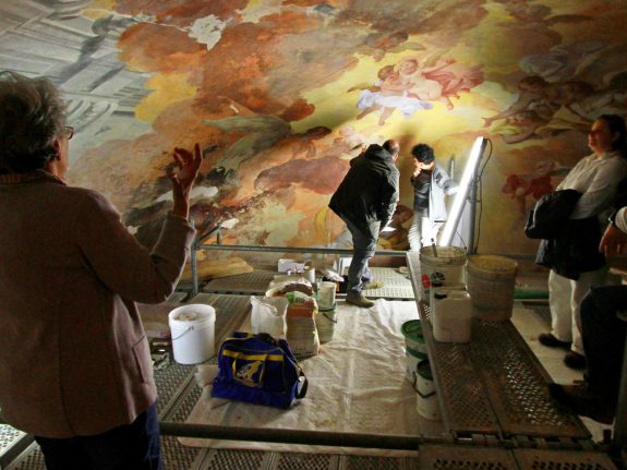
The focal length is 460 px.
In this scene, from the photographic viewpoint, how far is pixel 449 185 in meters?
6.79

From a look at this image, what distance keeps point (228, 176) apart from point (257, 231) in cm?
135

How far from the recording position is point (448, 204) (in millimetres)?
7161

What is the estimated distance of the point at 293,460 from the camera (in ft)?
9.73

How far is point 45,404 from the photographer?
1439 mm

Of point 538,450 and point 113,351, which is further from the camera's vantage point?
point 538,450

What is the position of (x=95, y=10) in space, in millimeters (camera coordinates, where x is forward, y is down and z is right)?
(3215, -1611, -1557)

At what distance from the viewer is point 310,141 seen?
6.38 m

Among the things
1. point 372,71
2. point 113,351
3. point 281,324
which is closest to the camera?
point 113,351

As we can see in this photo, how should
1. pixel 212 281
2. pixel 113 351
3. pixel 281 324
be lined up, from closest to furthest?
pixel 113 351
pixel 281 324
pixel 212 281

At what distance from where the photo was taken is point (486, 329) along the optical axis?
2.92 metres

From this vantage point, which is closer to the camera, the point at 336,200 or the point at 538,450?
the point at 538,450

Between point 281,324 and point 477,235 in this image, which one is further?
point 477,235

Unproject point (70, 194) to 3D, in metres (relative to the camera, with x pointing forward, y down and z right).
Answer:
(1.31, -0.12, -0.68)

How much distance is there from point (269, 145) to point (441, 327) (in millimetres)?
4095

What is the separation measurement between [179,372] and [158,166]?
275cm

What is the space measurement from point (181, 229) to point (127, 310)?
1.06ft

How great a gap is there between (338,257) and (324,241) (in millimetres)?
875

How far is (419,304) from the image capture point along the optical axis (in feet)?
10.6

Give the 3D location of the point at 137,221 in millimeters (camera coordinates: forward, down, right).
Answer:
(6262, -193, -2355)

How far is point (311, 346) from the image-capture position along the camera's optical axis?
4166 millimetres

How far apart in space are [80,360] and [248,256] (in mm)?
6139

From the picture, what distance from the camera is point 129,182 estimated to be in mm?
5650
